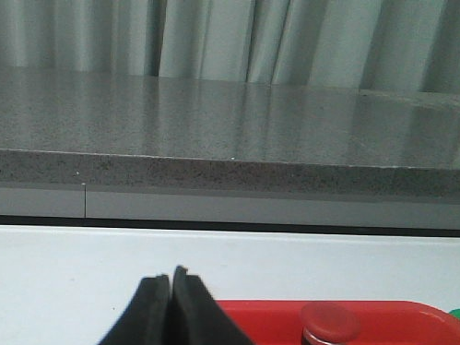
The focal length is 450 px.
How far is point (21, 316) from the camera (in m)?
0.404
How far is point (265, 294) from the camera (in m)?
0.462
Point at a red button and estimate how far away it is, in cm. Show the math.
Position in the image: (329, 322)
Edges: (302, 322), (359, 322)
Size in the image = 359 - 302 = 57 px
Real size ≈ 3.6 cm
Distance = focal length * real size / size in the image = 450 * 3.6 / 57 = 28.4 cm
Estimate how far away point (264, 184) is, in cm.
55.6
